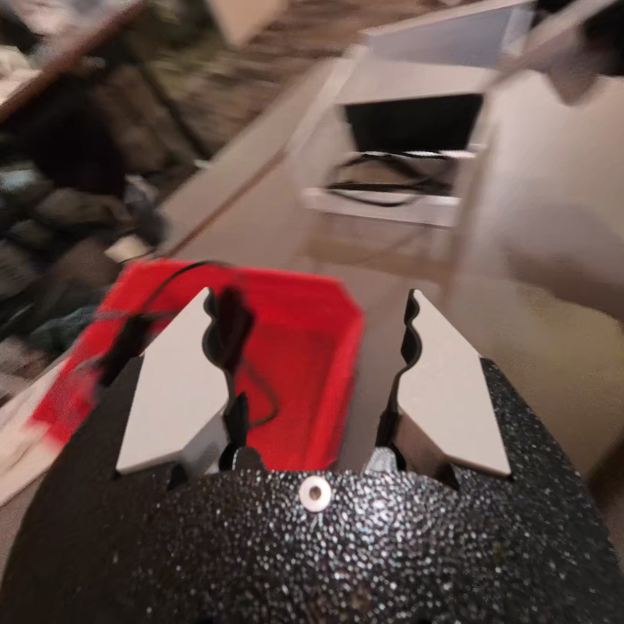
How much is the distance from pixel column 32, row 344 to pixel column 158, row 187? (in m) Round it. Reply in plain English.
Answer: Estimated: 2.12 m.
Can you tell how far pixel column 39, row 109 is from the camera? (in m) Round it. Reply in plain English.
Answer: That's 1.10 m.
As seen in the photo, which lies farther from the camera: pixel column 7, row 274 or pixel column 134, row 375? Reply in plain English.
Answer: I think pixel column 7, row 274.
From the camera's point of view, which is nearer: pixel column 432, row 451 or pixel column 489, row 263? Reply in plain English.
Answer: Going with pixel column 432, row 451.
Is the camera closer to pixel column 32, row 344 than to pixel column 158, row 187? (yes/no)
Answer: yes
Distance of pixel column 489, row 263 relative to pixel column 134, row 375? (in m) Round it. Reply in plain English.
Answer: My estimate is 0.34 m.
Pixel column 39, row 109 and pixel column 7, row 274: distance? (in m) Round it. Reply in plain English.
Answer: Best guess: 1.45 m.
